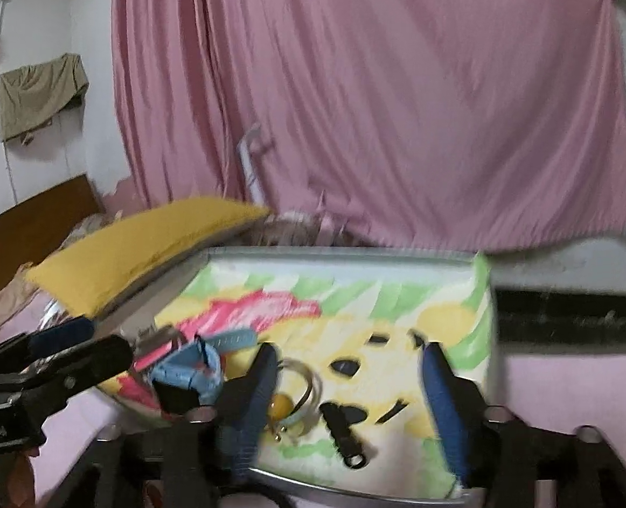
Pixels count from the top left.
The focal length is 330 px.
the spot at [309, 126] camera depth (centimetres) = 126.9
camera range to the spot at [311, 347] (centimetres) = 26.3
depth to the spot at [254, 151] (centimetres) = 142.6
which nearer the spot at [321, 188] vs the spot at [205, 417] = spot at [205, 417]
the spot at [307, 354] distance from viewpoint (centimetres) = 25.5
